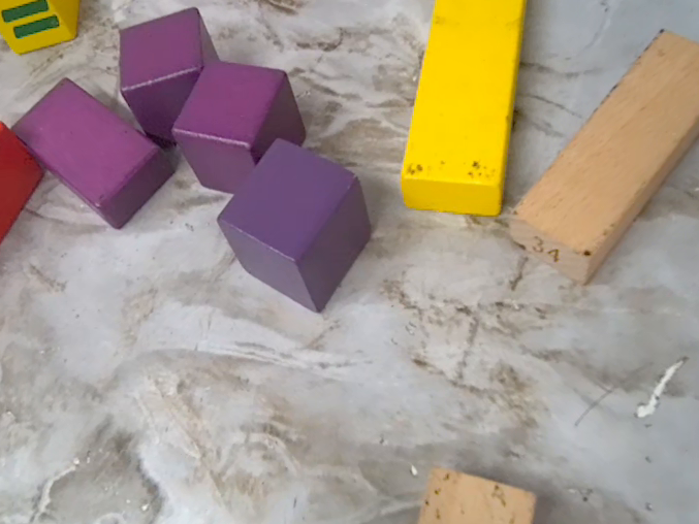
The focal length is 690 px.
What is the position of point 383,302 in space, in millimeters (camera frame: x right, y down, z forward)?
(9, 11, 205)

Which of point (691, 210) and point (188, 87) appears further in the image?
point (188, 87)

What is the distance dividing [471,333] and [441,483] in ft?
0.148

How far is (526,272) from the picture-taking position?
201 mm

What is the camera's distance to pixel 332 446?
187 millimetres

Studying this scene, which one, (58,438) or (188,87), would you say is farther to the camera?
(188,87)

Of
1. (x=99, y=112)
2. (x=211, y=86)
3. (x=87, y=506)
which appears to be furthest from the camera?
(x=99, y=112)

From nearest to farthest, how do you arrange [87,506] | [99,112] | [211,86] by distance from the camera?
[87,506] → [211,86] → [99,112]

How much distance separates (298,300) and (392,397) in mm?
39

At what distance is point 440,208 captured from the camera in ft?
0.700

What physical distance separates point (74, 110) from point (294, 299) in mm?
108

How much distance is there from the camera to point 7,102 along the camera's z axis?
0.276m

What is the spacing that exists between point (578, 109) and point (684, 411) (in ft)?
0.303

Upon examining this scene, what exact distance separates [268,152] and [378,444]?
0.271ft

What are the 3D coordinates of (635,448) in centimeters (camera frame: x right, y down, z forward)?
(6.9, 4.2, 17.5)

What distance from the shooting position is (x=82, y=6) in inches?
11.64

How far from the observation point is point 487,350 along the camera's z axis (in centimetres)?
19.2

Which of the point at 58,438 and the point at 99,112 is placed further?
the point at 99,112

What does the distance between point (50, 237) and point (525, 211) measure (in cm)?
16.1

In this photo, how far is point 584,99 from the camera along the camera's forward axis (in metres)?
0.226

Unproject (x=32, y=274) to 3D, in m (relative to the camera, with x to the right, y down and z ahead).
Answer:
(-0.110, 0.004, 0.232)

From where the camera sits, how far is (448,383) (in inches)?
7.49

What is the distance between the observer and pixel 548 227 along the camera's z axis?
190 mm
